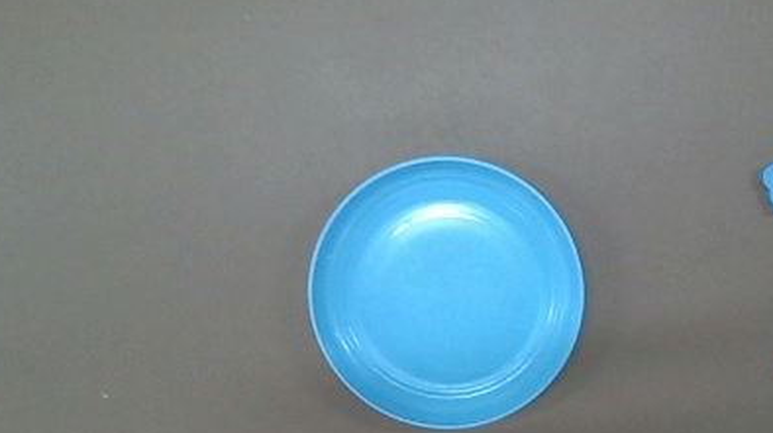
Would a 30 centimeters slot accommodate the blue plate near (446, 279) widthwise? yes
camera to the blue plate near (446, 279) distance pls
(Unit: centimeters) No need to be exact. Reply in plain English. I'd estimate 57 centimeters.
